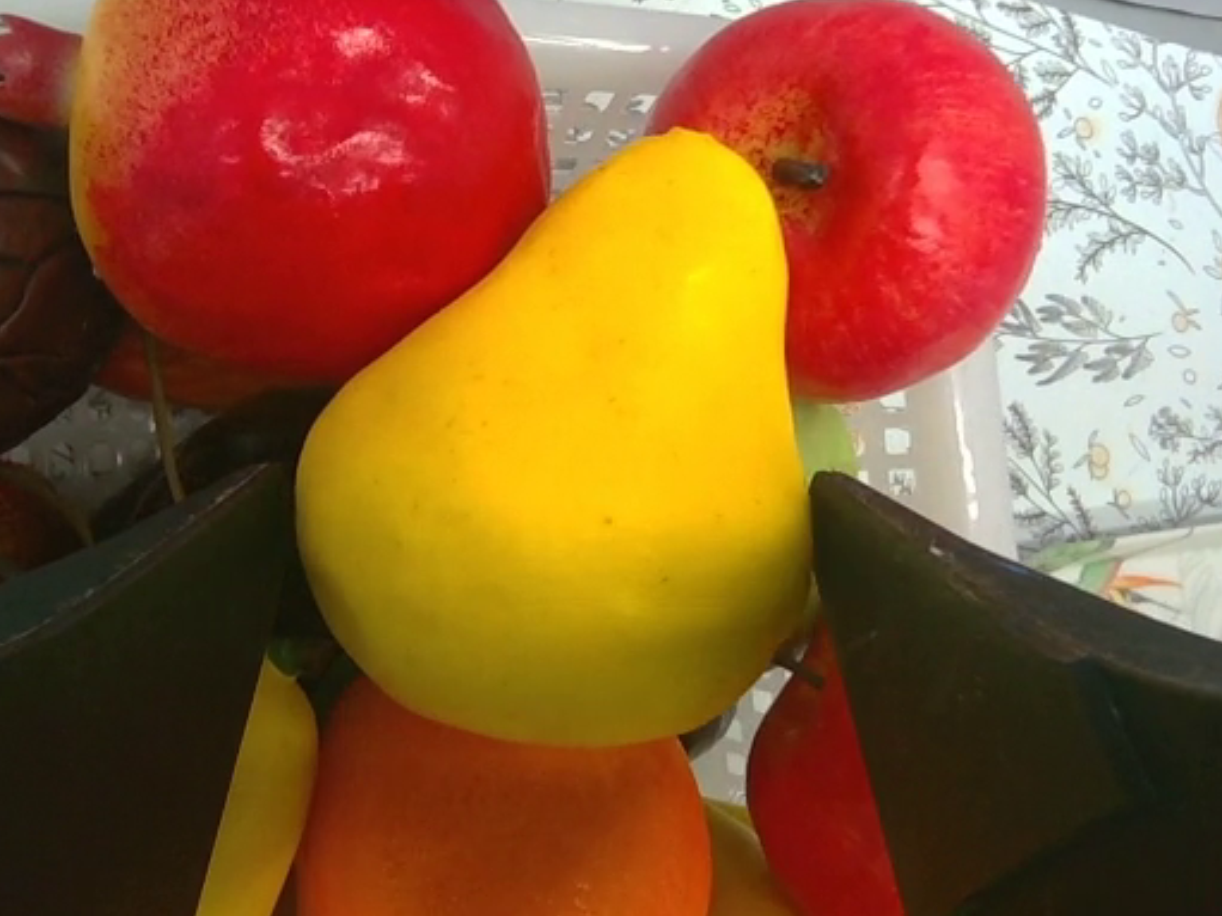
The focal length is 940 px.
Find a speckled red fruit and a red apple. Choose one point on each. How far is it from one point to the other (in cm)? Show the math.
Speckled red fruit: pixel (300, 120), depth ≈ 12.1 cm
Red apple: pixel (886, 192), depth ≈ 15.6 cm
Gap across the image ≈ 8.8 cm
Depth gap = 15.6 - 12.1 = 3.5 cm
Straight-line distance = sqrt(gap across the image^2 + depth gap^2) = sqrt(8.8^2 + 3.5^2) = 9.5 cm
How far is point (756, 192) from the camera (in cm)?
13.6
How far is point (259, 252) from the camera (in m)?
0.13
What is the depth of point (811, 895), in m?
0.16
